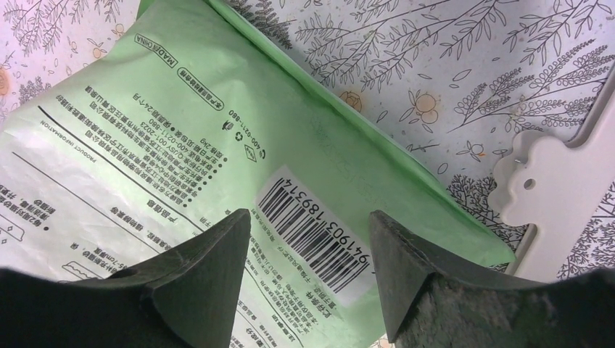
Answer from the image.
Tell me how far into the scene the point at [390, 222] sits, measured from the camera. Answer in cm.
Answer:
12.0 cm
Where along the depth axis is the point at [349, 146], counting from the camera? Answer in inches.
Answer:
6.8 in
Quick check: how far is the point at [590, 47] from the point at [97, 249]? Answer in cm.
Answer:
25.0 cm
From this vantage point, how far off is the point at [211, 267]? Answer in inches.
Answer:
3.7 in
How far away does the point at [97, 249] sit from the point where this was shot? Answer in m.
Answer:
0.155 m
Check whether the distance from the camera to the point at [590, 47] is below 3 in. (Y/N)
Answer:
N
